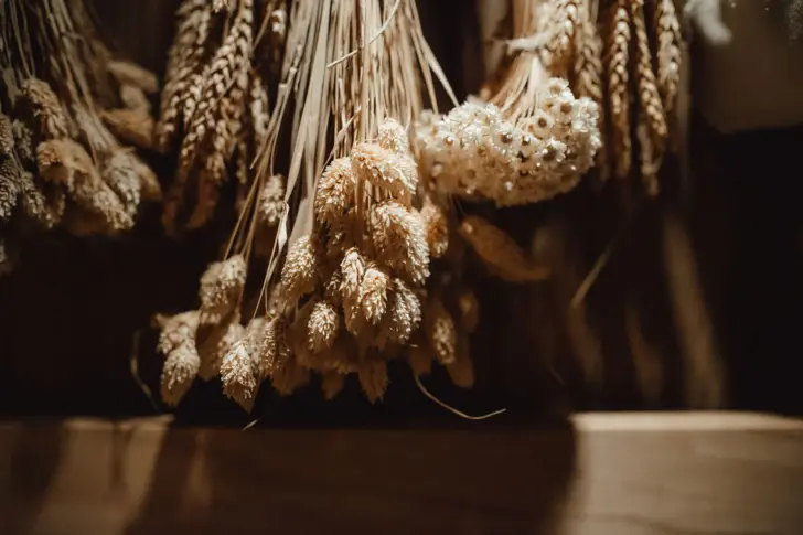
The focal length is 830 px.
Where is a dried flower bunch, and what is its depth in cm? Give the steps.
Pixel: (513, 147)
Opposite edges: (427, 162), (597, 134)
Size in pixels = sqrt((597 - 427)^2 + (162 - 134)^2) = 172 px
True size ≈ 9.0 cm
Distance = focal length * true size / size in pixels = 830 * 9.0 / 172 = 43.4 cm
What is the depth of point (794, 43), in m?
0.464
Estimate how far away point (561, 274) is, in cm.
52.8
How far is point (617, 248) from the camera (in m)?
0.527
